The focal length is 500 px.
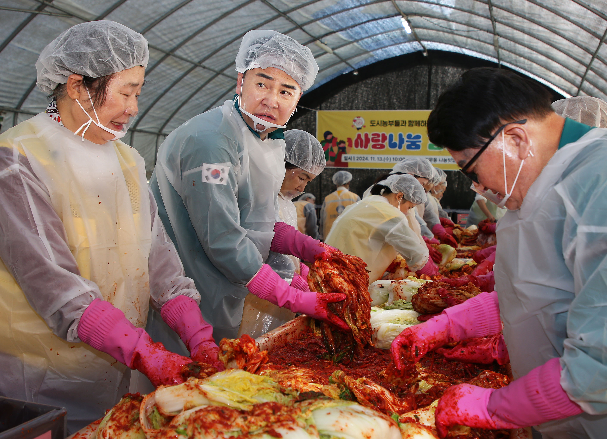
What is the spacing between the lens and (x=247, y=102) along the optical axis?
11.4 feet

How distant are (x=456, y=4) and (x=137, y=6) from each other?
7.73 m

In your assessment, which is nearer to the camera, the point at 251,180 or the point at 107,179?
the point at 107,179

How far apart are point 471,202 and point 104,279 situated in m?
16.9

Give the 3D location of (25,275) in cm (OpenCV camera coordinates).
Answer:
(-115, 24, 216)

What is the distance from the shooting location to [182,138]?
3313 mm

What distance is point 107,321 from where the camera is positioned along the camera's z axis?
2153mm

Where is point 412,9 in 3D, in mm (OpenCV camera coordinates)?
(3091, -5907, 14283)

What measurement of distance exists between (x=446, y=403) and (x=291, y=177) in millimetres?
3792

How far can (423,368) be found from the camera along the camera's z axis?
265cm

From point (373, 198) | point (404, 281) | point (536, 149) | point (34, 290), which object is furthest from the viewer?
point (373, 198)

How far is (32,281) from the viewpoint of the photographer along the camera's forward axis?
2.15 metres

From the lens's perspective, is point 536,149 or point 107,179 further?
point 107,179

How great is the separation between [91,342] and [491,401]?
1.62 metres

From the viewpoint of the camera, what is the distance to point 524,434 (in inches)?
78.5

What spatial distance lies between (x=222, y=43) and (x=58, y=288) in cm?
1312

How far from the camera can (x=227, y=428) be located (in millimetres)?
1498

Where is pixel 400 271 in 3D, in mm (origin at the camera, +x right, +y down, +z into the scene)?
(1194, 641, 6091)

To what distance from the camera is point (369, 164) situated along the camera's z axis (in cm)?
1764

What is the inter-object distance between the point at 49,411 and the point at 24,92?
39.8 ft

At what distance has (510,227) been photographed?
193 centimetres

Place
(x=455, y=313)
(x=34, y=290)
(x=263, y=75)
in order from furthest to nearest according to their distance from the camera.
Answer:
1. (x=263, y=75)
2. (x=455, y=313)
3. (x=34, y=290)

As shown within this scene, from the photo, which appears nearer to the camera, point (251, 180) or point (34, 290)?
point (34, 290)
